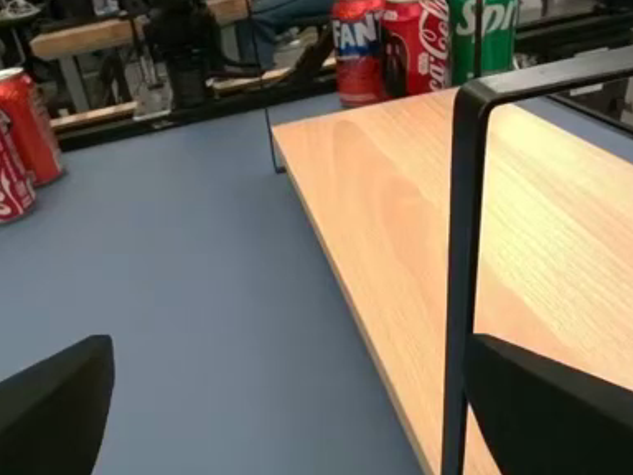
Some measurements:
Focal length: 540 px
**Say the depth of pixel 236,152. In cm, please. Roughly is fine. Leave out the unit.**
60

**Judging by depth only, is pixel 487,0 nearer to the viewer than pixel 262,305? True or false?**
False.

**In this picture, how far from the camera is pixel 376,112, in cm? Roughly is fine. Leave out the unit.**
50

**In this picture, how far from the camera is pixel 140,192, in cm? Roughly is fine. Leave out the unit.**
53

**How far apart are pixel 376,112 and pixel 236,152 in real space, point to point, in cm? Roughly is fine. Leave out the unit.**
17

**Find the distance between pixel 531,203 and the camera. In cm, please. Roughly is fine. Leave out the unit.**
33

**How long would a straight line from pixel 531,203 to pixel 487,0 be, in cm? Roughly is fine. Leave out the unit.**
29

